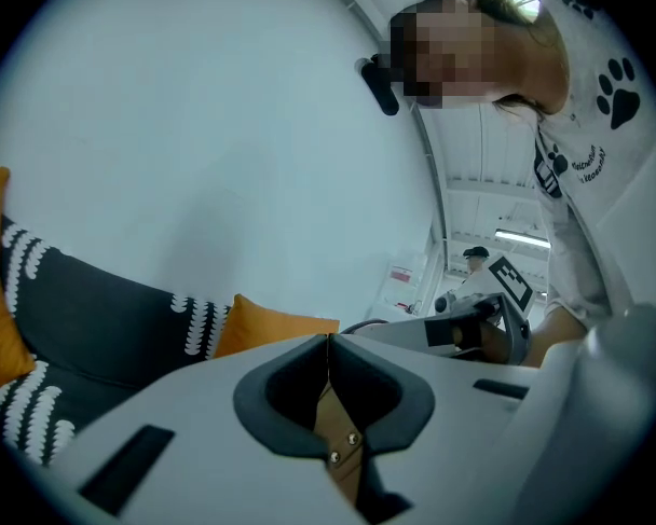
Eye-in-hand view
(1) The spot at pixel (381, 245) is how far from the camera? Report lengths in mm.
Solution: 1194
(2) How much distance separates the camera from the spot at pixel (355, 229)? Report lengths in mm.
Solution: 948
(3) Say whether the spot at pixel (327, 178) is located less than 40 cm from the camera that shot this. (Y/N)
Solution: N
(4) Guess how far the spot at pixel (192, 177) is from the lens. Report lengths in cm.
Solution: 37.5
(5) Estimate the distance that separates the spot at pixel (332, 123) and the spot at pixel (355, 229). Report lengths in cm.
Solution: 59.1
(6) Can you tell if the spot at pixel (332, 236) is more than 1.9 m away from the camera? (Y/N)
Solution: N
